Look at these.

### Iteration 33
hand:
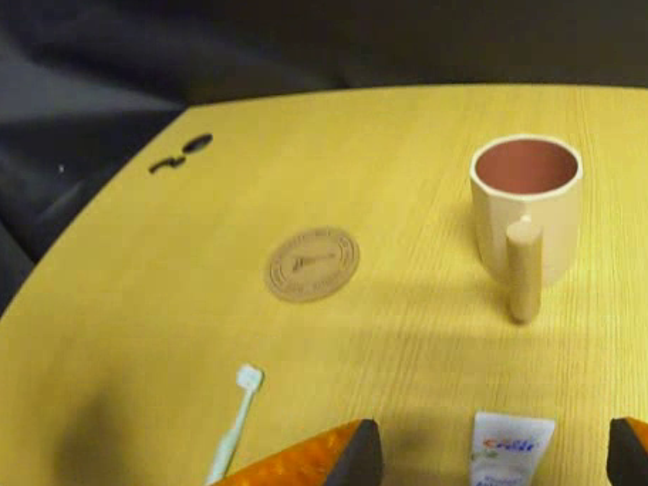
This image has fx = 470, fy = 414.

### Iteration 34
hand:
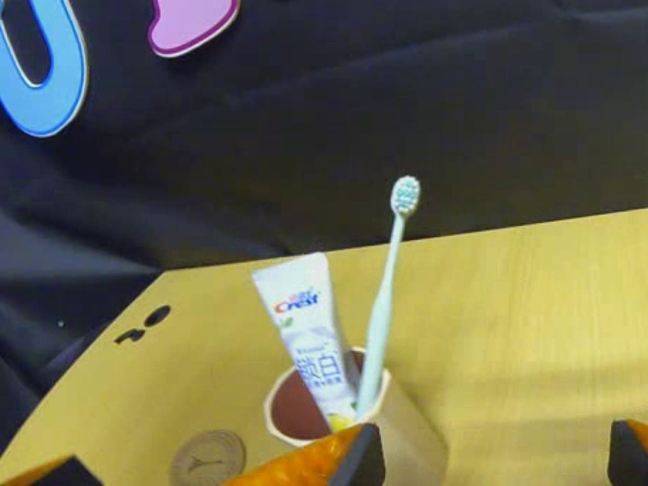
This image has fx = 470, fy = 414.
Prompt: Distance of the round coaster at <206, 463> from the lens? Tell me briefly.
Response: 356 millimetres, roughly.

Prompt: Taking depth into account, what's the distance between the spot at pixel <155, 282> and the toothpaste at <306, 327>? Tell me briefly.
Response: Looks like 693 millimetres.

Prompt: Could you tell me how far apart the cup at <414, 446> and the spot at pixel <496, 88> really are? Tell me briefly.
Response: Around 313 millimetres, point to point.

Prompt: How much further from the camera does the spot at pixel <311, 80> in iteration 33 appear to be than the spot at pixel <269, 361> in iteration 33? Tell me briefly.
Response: 299 millimetres more distance.

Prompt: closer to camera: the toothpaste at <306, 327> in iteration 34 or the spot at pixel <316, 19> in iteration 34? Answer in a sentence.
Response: The toothpaste at <306, 327> in iteration 34 is closer.

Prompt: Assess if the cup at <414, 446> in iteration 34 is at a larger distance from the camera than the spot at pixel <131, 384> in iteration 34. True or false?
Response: False

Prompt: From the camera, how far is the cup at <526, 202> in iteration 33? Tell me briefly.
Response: Roughly 260 millimetres from the viewpoint.

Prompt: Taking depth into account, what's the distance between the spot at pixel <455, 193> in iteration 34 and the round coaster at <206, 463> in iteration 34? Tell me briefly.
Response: Around 382 millimetres, point to point.

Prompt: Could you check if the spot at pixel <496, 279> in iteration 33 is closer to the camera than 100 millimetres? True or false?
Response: False

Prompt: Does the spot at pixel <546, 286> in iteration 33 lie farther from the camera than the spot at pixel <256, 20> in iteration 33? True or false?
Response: False

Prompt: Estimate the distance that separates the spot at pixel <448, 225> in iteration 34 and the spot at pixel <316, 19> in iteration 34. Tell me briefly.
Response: Just about 280 millimetres.

